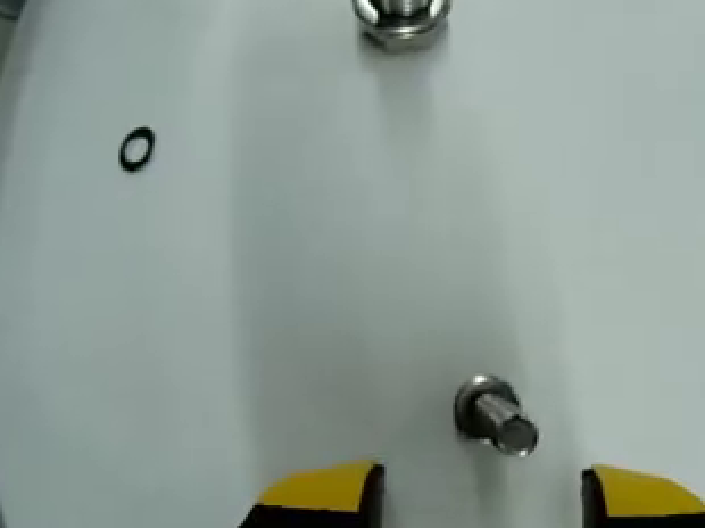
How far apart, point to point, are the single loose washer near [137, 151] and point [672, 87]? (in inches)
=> ~8.4 in.
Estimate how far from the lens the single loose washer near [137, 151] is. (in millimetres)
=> ~178 mm.
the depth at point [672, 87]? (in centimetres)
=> ~15.0 cm.
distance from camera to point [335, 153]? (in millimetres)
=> ~164 mm.
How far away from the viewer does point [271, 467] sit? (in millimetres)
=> ~147 mm.
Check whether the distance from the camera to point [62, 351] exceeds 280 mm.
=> Nope.
